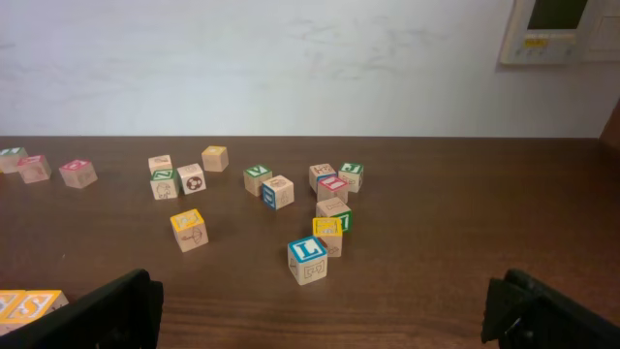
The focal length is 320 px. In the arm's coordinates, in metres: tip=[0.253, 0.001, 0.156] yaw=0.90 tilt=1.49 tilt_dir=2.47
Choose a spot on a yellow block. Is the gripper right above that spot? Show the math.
Yellow block: at (186, 219)
Spot straight below the gripper: below the picture
Gap right in the picture ≈ -0.137 m
Gap up in the picture ≈ 0.212 m
Picture right, in the arm's axes = (cos(yaw), sin(yaw)) = (cos(0.90), sin(0.90)) = (0.622, 0.783)
Picture up, in the arm's axes = (-sin(yaw), cos(yaw)) = (-0.783, 0.622)
Move = gap right × picture right + gap up × picture up = -0.137 × (0.622, 0.783) + 0.212 × (-0.783, 0.622) = (-0.251, 0.025) m
Goal = tip + move = (0.253, 0.001) + (-0.251, 0.025) = (0.002, 0.026) m
Distance to move = √((-0.251)² + 0.025²) = 0.252 m
Lined up (within 0.02 m)? 0.252 ≥ 0.02, so no
